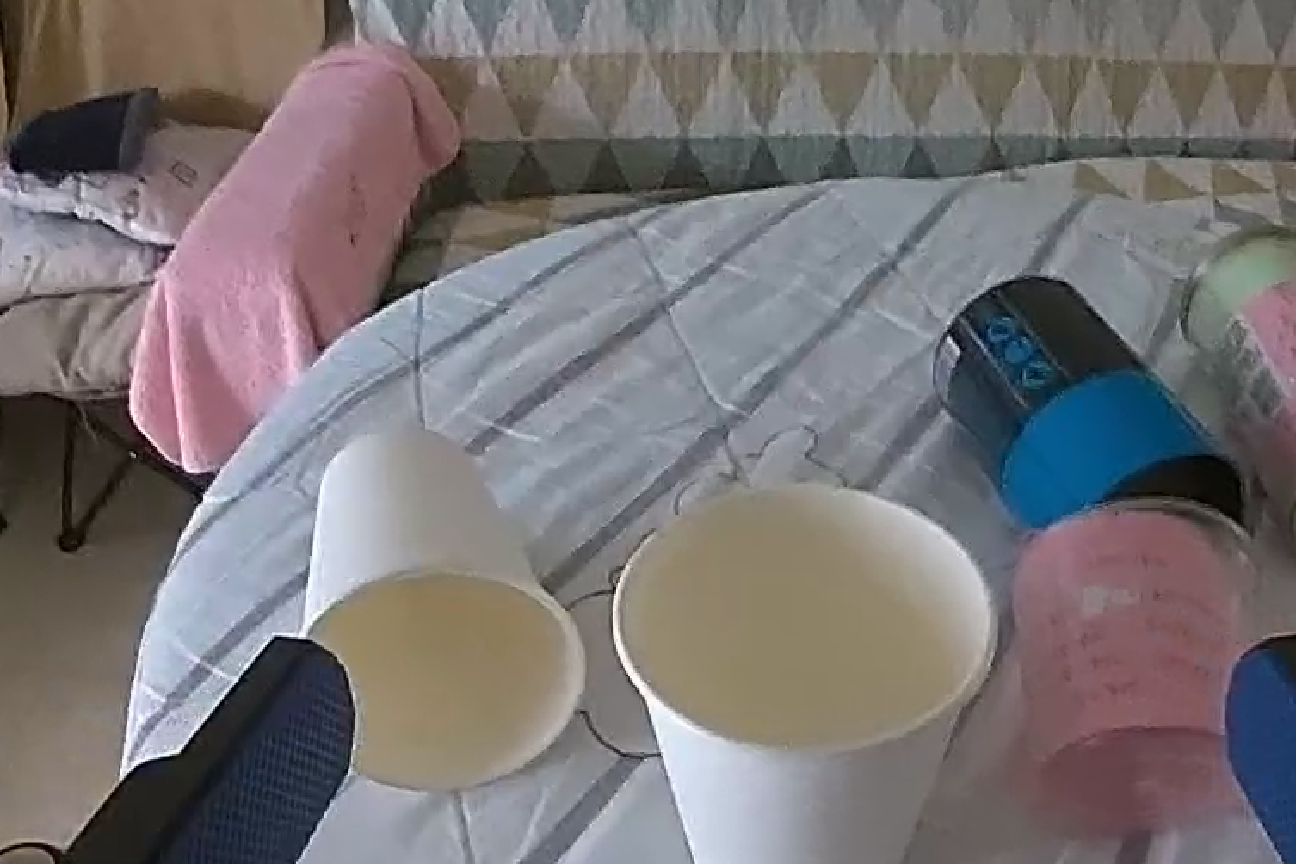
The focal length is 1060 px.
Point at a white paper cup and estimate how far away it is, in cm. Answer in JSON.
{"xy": [808, 723], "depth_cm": 17.0}
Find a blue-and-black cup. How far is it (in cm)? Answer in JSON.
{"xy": [1083, 413], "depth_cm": 29.4}
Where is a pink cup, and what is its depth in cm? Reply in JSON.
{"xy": [1126, 672], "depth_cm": 21.9}
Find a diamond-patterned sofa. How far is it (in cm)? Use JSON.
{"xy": [859, 52], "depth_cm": 134.7}
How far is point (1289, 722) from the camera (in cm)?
9.1
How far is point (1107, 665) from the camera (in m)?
0.223
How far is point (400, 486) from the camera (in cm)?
25.7
